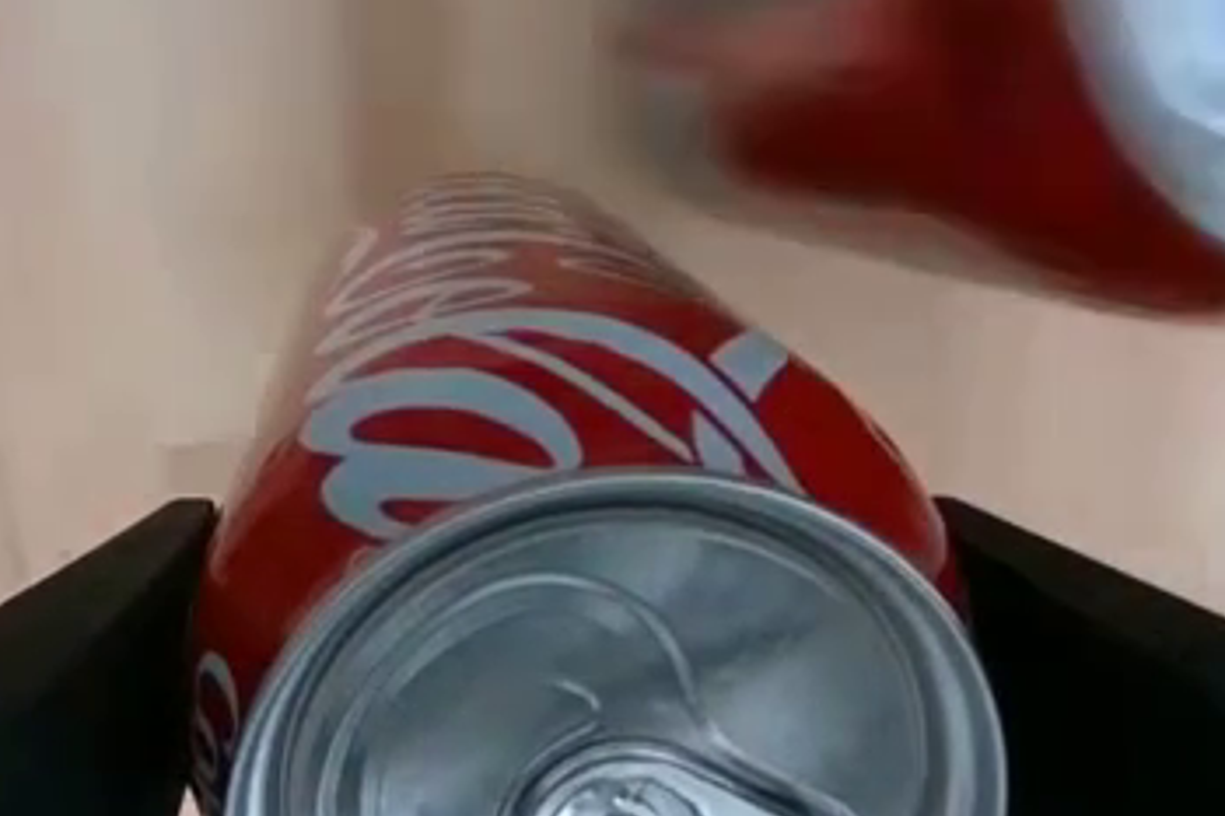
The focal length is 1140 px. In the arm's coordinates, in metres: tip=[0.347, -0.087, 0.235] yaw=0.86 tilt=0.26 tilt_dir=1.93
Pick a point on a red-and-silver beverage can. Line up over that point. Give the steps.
Red-and-silver beverage can: pixel (600, 737)
Going straight down, the gripper lands at: (585, 540)
Error right in the image ≈ -0.006 m
Error up in the image ≈ -0.002 m
Image right, in the arm's axes = (cos(yaw), sin(yaw)) = (cos(0.86), sin(0.86)) = (0.652, 0.758)
Image up, in the arm's axes = (-sin(yaw), cos(yaw)) = (-0.758, 0.652)
Move = error right * image right + error up * image up = -0.006 * (0.652, 0.758) + (-0.002) * (-0.758, 0.652) = (-0.002, -0.006) m
New position = tip + move = (0.347, -0.087) + (-0.002, -0.006) = (0.345, -0.093) m
Distance to move = sqrt((-0.002)^2 + (-0.006)^2) = 0.006 m
Already lined up (within 0.02 m)? 0.006 < 0.02, so yes
